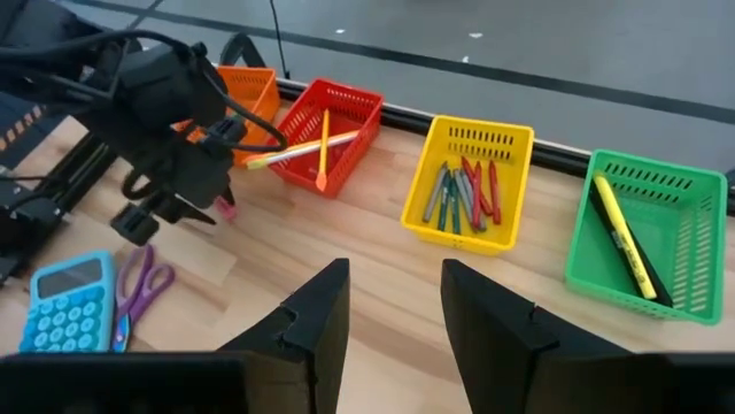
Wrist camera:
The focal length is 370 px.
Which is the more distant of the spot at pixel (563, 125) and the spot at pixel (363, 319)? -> spot at pixel (563, 125)
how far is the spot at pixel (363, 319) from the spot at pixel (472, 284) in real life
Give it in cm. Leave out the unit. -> 33
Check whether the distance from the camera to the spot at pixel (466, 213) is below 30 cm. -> no
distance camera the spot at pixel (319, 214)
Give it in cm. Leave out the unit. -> 48
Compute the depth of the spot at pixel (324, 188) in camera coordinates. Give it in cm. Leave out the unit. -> 42
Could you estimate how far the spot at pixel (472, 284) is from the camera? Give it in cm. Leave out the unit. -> 9
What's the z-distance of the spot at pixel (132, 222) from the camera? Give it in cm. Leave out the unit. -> 39
